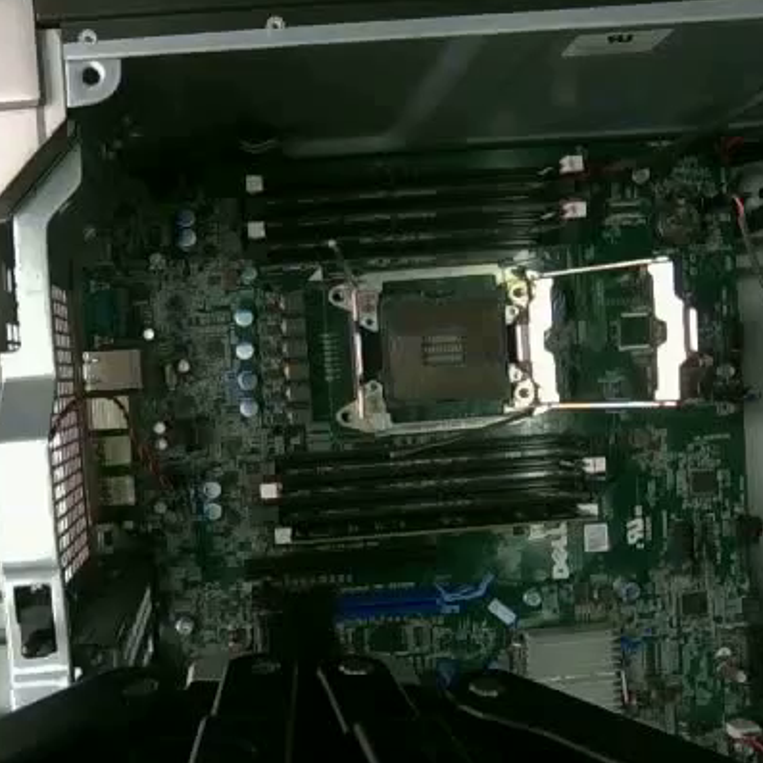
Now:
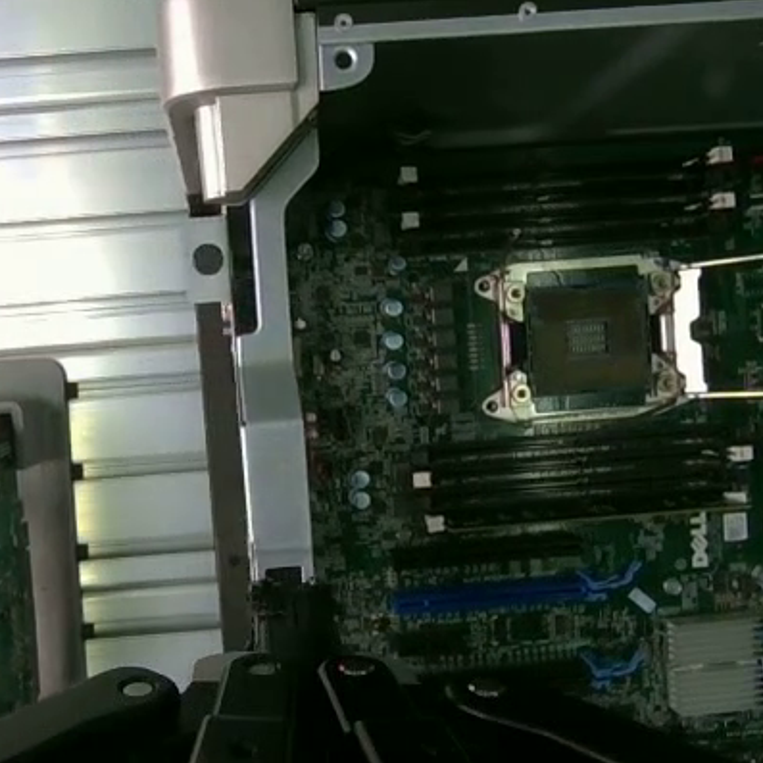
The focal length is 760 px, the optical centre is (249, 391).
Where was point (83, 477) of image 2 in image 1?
out of view
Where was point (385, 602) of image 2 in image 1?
[241, 613]
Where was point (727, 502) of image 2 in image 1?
[580, 513]
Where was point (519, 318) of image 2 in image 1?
[374, 327]
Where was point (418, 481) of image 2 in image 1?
[265, 492]
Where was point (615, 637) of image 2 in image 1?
[475, 648]
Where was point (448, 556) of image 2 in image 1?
[305, 567]
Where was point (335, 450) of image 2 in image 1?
[189, 461]
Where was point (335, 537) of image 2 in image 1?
[189, 547]
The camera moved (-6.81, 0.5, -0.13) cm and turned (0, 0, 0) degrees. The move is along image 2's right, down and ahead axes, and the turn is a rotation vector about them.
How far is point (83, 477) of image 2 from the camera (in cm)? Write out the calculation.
Match in image 1: out of view, so can't triangulate
Depth by eye ≈ 37.2 cm
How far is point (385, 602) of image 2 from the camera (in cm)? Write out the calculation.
Match in image 1: (241, 613)
Lens distortion: small
With the camera's turn undone = (241, 613) rotated by (0, 0, 0) degrees = (241, 613)
Parallax in x = 241 - 385 = -144 px
Pixels from centre = 241 - 249 = -8 px
Depth = (focal length × move right - pixels from centre × move ahead) / parallax = (760 × (-6.81) - (-8) × (-0.13)) / (-144) = (-5175.6 - 1.04) / (-144) = -5176.64 / (-144) = 35.9 cm
